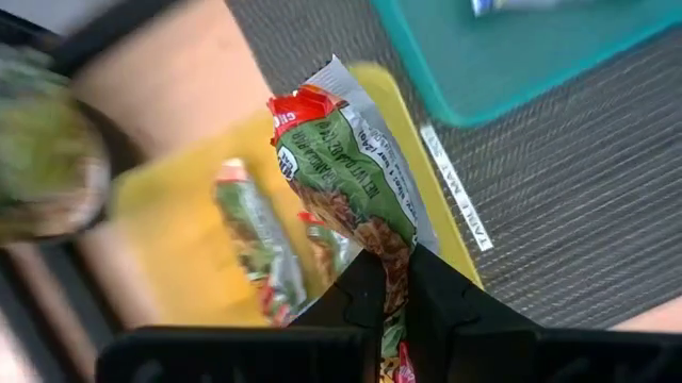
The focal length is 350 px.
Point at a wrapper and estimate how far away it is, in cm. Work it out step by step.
Location: (269, 261)
Endpoints: (236, 251), (281, 230)
Apparent size = sqrt((281 - 236)**2 + (251 - 230)**2) = 50 px
Real size ~ 4.0 cm
Depth = focal length * real size / apparent size = 350 * 4.0 / 50 = 28.0 cm
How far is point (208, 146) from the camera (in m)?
0.278
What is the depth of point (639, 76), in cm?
26.1
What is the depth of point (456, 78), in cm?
26.6
